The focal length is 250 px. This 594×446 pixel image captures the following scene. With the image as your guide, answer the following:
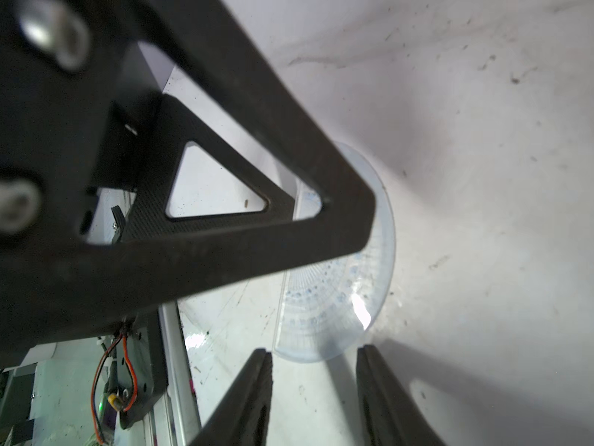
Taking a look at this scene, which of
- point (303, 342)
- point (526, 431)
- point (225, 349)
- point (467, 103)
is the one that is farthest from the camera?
point (225, 349)

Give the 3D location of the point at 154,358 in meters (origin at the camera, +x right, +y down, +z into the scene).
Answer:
(-0.112, 0.099, 0.206)

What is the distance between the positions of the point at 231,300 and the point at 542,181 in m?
0.160

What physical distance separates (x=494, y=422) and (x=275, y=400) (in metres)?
0.093

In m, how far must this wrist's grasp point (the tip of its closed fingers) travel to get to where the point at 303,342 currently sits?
0.025

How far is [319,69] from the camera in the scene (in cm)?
14.4

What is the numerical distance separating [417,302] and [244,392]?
0.064 m

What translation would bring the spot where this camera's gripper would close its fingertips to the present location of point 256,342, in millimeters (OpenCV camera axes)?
(-29, 13, 47)

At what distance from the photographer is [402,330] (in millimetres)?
91

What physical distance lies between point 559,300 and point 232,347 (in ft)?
0.500

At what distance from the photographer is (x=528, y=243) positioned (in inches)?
2.77

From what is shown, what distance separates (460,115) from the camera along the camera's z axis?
8.8 cm

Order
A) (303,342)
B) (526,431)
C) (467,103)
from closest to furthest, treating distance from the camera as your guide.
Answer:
(526,431)
(467,103)
(303,342)

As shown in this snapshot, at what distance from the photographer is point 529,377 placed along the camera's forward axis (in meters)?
0.067

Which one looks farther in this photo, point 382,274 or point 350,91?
point 350,91

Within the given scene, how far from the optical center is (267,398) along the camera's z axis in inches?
3.82

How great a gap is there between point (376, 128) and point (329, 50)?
0.062m

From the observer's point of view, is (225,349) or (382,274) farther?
(225,349)

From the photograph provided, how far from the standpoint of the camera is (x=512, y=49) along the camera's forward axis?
3.17 inches

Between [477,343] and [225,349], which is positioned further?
[225,349]

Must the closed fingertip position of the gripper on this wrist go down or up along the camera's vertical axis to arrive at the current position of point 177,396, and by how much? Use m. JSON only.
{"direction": "down", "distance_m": 0.066}

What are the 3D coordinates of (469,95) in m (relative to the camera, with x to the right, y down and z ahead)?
(0.064, -0.044, 0.087)

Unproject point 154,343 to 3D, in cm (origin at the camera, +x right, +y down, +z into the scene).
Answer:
(-11.5, 9.1, 21.3)

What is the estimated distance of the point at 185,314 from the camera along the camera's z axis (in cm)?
20.0

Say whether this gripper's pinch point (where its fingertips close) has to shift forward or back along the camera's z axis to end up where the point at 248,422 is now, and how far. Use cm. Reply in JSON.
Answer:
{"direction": "back", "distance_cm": 2.3}

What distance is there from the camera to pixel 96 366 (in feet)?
1.052

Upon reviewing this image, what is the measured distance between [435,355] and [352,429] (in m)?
0.044
